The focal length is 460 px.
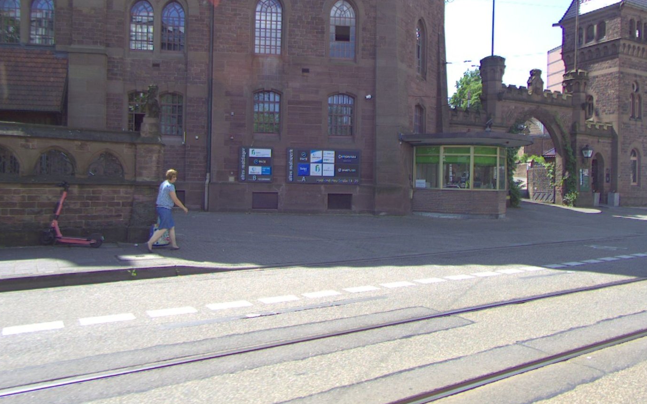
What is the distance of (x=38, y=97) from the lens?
15.9 m

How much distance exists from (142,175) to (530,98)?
23.2 meters

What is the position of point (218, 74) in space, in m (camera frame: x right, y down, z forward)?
(-4.08, -4.78, 17.68)

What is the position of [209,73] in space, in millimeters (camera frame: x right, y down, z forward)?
(-4440, -4806, 17685)

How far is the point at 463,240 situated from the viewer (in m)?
12.5

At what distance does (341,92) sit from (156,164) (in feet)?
34.9

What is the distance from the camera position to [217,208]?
687 inches

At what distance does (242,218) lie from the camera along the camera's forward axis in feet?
48.5

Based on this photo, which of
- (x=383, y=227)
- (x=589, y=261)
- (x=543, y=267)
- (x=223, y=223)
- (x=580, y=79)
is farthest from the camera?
(x=580, y=79)

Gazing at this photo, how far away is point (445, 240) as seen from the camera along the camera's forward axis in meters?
12.3

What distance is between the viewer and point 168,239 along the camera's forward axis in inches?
362

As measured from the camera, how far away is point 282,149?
18287 millimetres

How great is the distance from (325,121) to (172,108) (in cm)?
612

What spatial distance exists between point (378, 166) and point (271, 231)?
7.55m

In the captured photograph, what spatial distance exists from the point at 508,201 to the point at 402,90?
9.59 meters

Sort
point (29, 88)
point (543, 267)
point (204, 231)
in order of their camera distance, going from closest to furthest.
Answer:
point (543, 267), point (204, 231), point (29, 88)

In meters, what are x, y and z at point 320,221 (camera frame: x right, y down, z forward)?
(-0.12, 0.59, 15.03)

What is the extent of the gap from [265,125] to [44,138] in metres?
10.4

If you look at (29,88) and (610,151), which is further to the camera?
(610,151)

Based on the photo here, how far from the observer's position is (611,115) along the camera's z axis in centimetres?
2926

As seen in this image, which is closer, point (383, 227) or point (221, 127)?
point (383, 227)

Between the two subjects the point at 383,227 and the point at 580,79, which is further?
the point at 580,79

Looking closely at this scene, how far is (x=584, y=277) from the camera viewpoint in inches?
310
